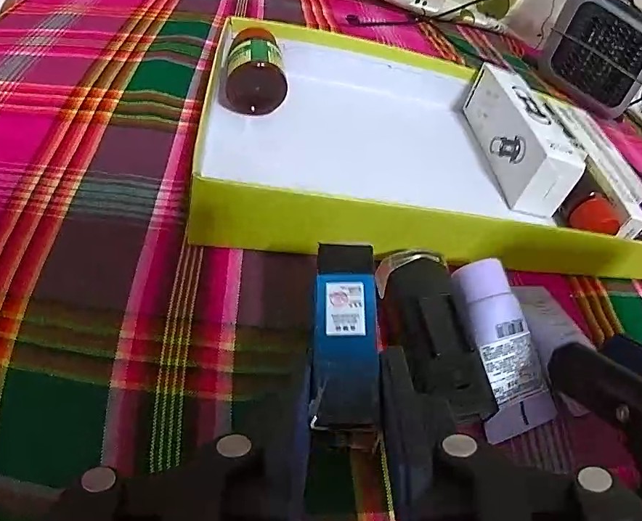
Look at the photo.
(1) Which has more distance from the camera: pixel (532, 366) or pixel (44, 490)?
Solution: pixel (532, 366)
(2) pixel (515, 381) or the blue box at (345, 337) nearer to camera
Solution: blue box at (345, 337)
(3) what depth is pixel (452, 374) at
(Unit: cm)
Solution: 13.5
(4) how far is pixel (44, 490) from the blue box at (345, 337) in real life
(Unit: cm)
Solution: 9.9
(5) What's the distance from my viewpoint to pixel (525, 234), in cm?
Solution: 17.8
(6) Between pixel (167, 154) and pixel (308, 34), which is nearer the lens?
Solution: pixel (167, 154)
